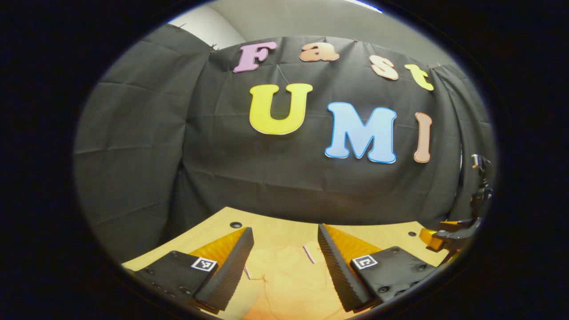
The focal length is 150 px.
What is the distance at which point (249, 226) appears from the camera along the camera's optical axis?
583mm

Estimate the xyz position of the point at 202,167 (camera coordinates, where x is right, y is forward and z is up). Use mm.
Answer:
(-532, 817, -23)

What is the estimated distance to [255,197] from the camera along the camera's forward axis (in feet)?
2.482

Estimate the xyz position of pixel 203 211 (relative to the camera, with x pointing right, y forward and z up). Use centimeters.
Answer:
(-57.4, 84.0, -38.3)

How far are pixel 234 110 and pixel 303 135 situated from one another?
1.479 feet

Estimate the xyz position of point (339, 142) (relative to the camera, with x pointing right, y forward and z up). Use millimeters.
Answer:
(269, 652, 121)

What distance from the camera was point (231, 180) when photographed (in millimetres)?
779

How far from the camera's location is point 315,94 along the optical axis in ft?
2.208

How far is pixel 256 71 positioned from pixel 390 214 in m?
1.308

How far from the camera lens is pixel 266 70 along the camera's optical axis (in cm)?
72.3

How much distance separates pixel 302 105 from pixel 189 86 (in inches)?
37.30

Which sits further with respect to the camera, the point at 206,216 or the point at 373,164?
the point at 206,216

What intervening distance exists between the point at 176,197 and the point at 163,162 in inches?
12.58

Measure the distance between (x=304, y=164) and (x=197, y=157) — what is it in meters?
0.695

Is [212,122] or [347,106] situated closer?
[347,106]

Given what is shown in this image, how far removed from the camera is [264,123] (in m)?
0.733

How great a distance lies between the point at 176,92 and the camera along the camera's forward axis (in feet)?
2.289

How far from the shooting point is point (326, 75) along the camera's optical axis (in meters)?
0.649

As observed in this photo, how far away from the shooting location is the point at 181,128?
826 mm

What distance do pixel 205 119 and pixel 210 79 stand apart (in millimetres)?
397

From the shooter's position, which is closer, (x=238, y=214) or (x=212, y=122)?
(x=238, y=214)
